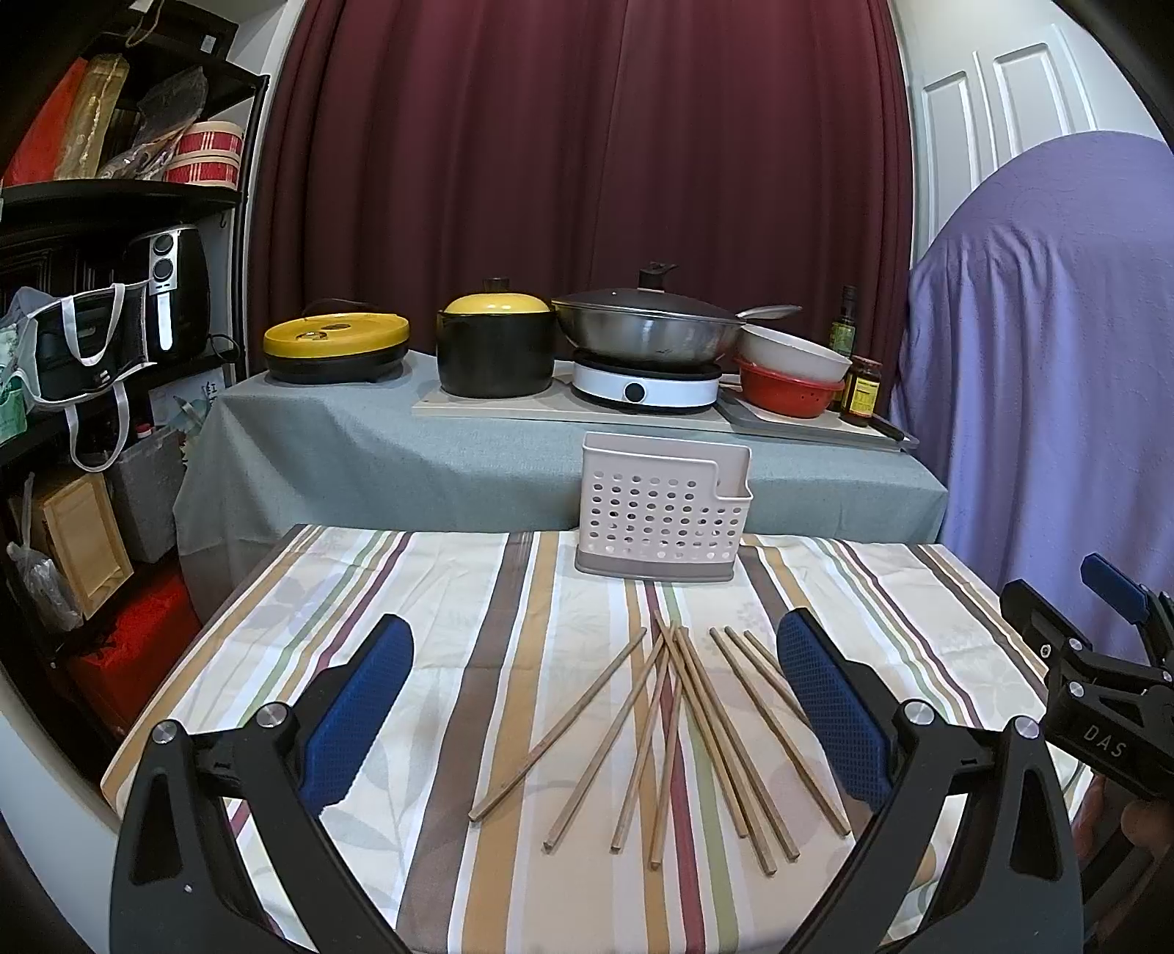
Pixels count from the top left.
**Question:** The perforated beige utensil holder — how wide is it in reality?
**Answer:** roughly 18.4 centimeters

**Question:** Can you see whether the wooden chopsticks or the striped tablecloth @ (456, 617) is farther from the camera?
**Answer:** The striped tablecloth is farther.

